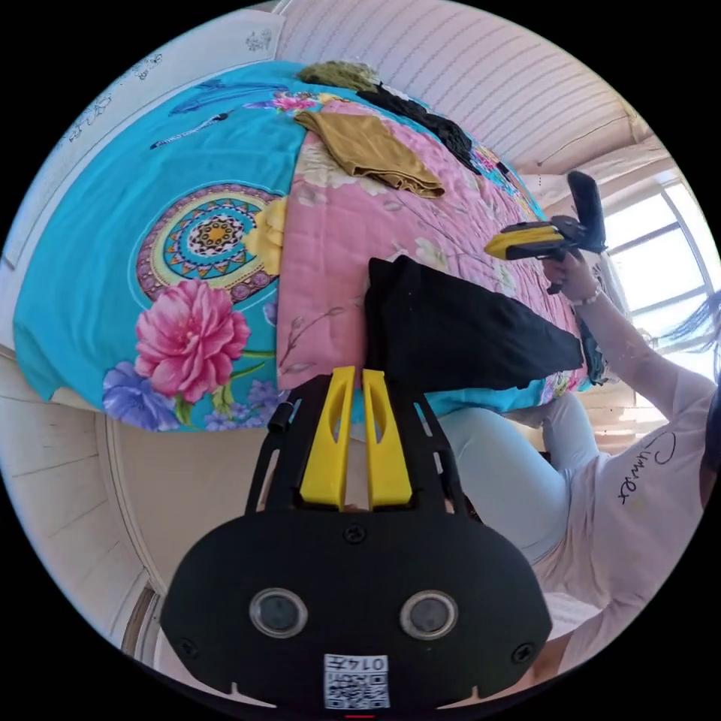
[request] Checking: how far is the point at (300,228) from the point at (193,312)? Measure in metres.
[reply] Roughly 0.173 metres in a straight line.
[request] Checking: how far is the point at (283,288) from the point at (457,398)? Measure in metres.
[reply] Roughly 0.357 metres in a straight line.
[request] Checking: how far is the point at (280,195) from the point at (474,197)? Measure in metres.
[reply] Roughly 0.652 metres in a straight line.
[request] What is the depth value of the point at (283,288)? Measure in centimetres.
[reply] Roughly 22.8 centimetres.
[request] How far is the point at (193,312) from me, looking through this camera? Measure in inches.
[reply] It's roughly 7.6 inches from the lens.
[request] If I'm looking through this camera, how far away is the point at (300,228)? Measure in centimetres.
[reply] Looks like 24.1 centimetres.
